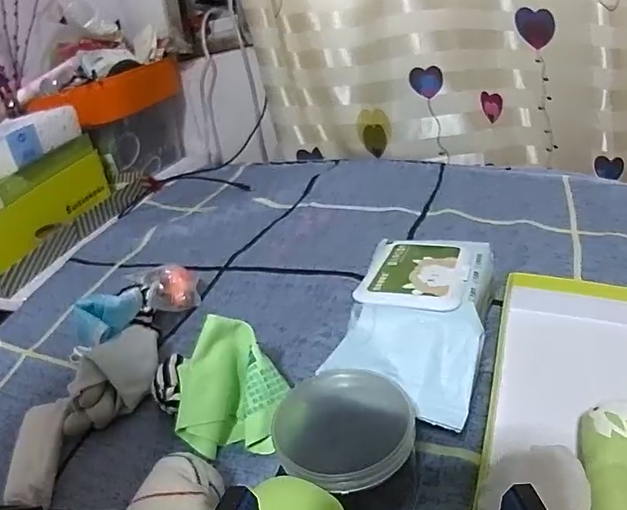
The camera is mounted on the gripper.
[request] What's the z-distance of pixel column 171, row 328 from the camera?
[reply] 42.2 centimeters.
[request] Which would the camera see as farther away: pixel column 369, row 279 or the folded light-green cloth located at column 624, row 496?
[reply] Pixel column 369, row 279.
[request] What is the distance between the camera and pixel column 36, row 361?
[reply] 42.0 centimeters.
